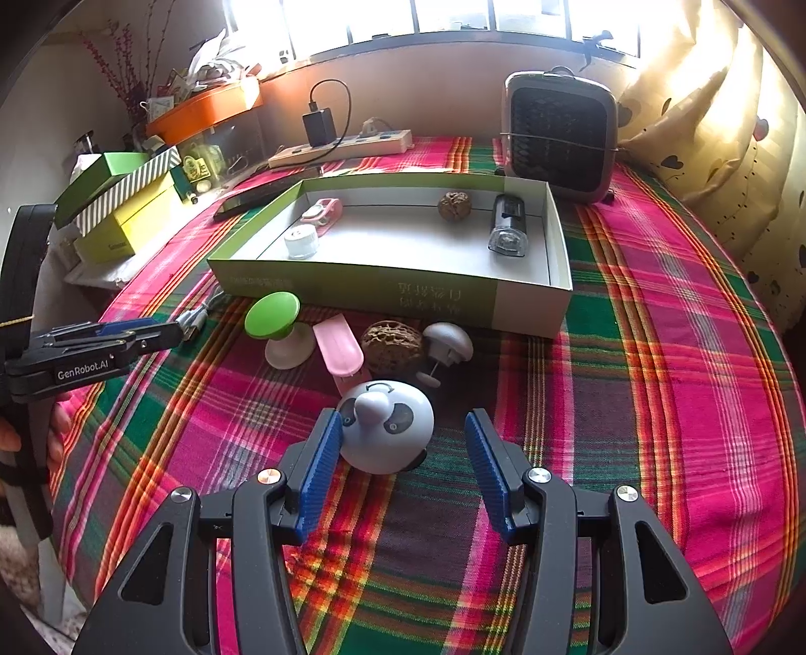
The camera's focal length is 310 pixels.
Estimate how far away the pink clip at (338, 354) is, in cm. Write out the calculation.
True size ≈ 1.8 cm
Opposite edges: (324, 362), (359, 344)
Size in the image = √((359 − 324)² + (362 − 344)²) = 39 px
Distance from the camera = focal length × true size ÷ size in the image = 310 × 1.8 ÷ 39 = 14.3 cm
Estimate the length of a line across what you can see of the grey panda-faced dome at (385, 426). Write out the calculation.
True size ≈ 3.8 cm
Opposite edges: (383, 380), (389, 474)
Size in the image = √((389 − 383)² + (474 − 380)²) = 94 px
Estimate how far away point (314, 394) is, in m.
0.155
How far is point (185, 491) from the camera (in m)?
0.062
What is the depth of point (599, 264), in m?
0.194
